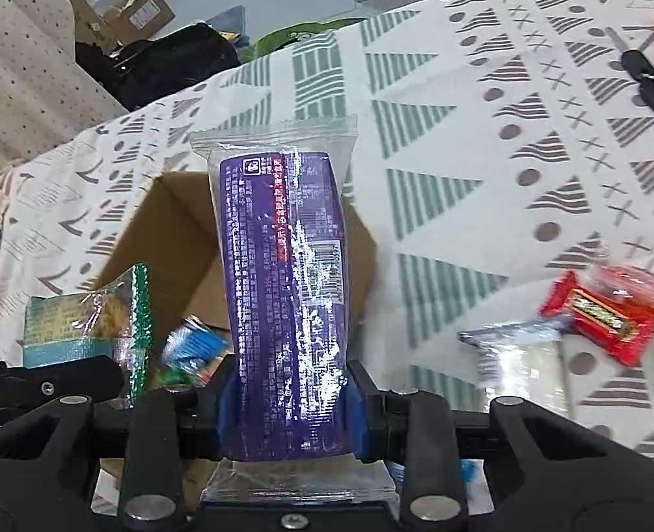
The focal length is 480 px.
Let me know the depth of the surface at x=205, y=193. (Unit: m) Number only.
0.350
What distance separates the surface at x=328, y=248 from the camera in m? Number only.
0.146
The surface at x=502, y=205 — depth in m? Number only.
0.335
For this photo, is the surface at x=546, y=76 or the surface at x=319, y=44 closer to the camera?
surface at x=546, y=76
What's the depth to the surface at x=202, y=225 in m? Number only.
0.393
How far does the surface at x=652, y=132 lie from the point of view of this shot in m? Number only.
0.308
